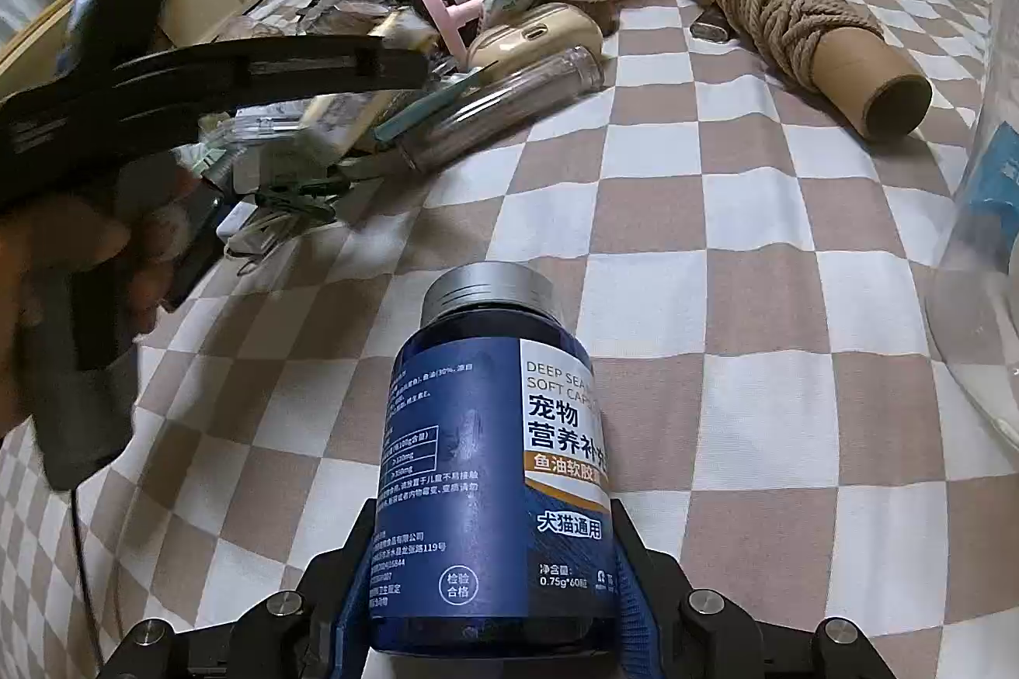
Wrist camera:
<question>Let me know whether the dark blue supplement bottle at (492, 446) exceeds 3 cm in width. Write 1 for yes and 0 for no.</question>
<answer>1</answer>
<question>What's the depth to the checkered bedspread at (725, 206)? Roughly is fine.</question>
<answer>14 cm</answer>
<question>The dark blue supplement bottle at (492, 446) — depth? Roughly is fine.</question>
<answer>9 cm</answer>
